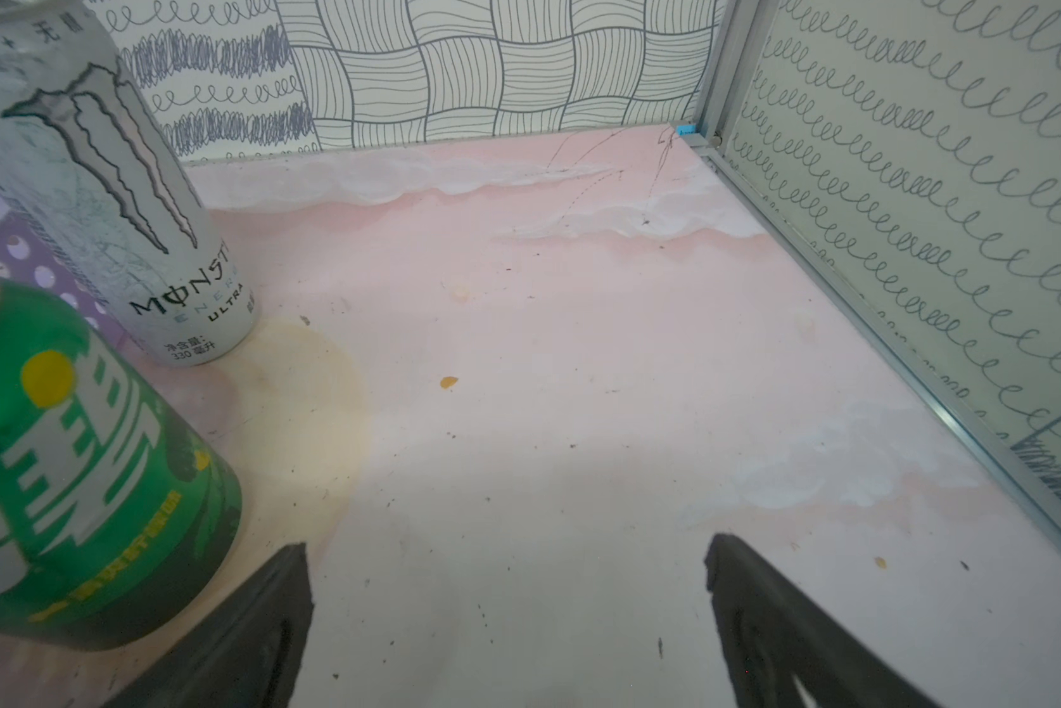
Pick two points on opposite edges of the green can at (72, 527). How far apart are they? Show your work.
Real size ≈ 9.8 cm
Opposite edges: (72, 308), (72, 647)
Size in pixels = 647 - 308 = 339 px
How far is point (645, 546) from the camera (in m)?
0.167
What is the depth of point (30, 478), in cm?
9.4
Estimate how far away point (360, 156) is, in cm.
36.6
